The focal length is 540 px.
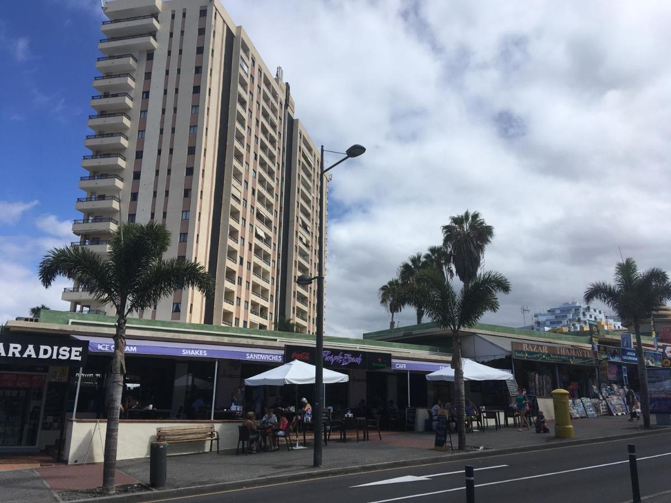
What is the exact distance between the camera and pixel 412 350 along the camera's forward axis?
27859 millimetres

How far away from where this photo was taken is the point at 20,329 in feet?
57.9

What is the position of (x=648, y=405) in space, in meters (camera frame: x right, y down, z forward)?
(12.96, 6.37, 22.41)

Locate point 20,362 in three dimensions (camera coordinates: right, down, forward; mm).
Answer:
(-8793, 3103, 15148)

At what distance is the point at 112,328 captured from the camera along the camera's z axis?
776 inches

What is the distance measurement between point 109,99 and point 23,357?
44.9m

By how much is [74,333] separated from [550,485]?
50.2ft

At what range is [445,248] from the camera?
42.8 metres

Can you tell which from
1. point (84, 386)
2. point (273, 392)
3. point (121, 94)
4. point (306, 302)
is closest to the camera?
point (84, 386)

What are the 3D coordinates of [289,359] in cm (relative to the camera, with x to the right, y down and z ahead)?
(-179, 422, 2125)

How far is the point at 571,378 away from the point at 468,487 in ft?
90.9

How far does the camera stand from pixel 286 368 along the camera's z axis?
18.5 m

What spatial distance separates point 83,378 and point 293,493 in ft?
42.6

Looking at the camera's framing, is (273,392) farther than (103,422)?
Yes

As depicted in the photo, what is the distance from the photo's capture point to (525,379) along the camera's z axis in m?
29.0

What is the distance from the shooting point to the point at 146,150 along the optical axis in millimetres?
52312

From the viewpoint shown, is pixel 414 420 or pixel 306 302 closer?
pixel 414 420

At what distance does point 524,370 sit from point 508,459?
1536 cm

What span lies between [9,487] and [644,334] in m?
45.9

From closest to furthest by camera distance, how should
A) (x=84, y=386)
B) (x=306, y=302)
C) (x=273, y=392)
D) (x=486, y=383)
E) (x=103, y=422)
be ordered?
1. (x=103, y=422)
2. (x=84, y=386)
3. (x=273, y=392)
4. (x=486, y=383)
5. (x=306, y=302)

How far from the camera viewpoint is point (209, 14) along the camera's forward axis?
55.1 meters

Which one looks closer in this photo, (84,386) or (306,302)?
(84,386)

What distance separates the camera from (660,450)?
15633 millimetres
